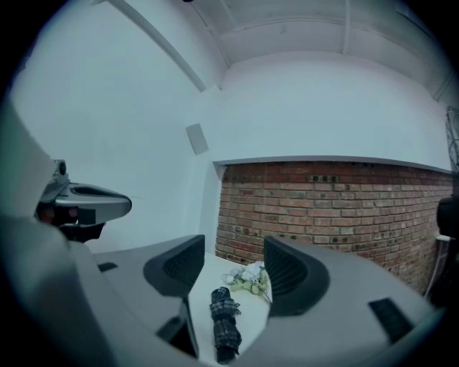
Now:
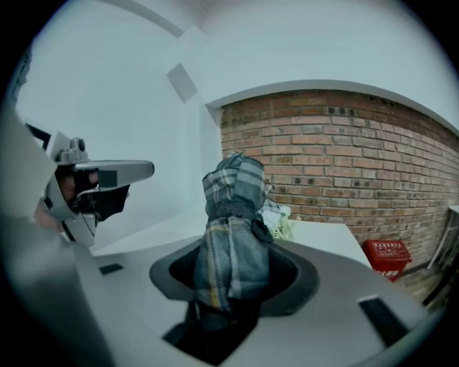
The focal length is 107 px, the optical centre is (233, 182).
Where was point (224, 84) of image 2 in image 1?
[230, 149]
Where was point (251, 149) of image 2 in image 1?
[245, 205]
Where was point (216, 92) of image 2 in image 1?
[223, 154]
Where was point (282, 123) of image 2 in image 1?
[273, 187]
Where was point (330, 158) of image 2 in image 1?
[311, 219]
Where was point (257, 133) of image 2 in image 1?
[252, 193]
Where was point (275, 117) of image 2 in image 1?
[267, 182]
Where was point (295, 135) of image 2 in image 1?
[282, 198]
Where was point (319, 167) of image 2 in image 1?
[301, 226]
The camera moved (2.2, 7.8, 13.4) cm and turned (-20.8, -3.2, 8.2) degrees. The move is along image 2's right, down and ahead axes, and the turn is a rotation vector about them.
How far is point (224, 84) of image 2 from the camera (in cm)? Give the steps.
Match in image 1: (230, 149)
Lens distortion: too large to triangulate
Depth ≈ 51.9 cm
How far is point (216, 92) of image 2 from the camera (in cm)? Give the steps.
Match in image 1: (223, 154)
Lens distortion: too large to triangulate
Depth ≈ 55.0 cm
